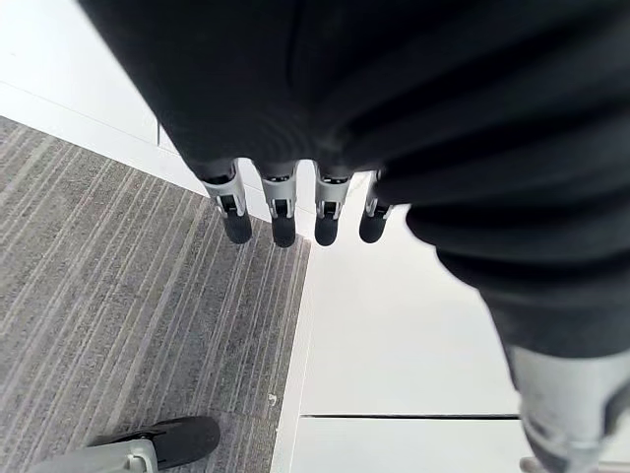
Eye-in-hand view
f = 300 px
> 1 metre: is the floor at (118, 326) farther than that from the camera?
no
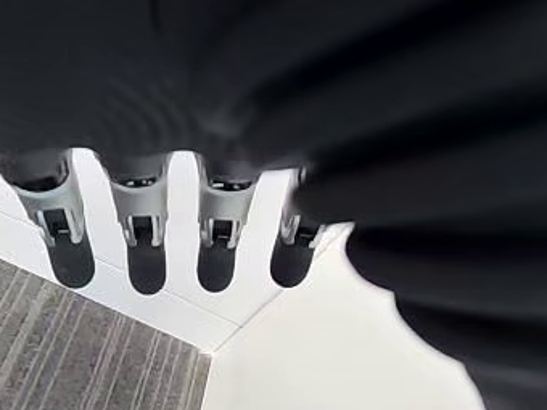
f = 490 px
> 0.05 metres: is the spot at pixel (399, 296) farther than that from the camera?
yes
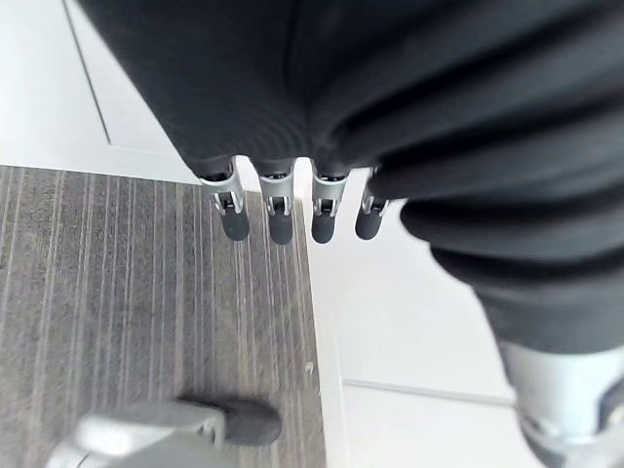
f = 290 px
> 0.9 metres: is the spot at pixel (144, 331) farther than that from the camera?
no
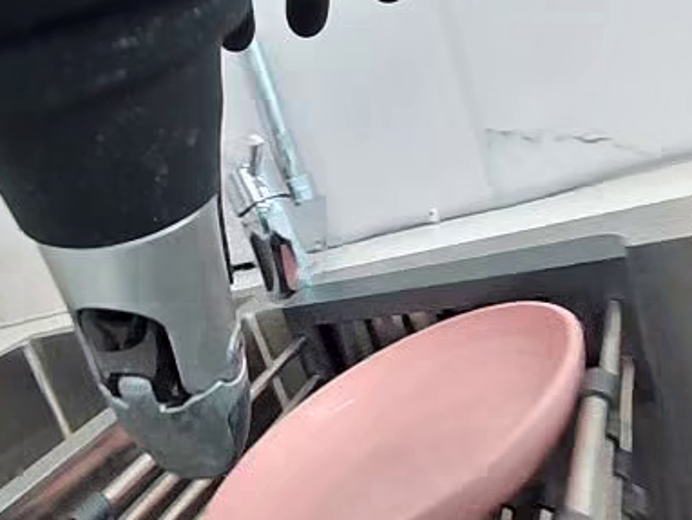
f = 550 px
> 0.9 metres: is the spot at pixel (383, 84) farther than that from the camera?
no
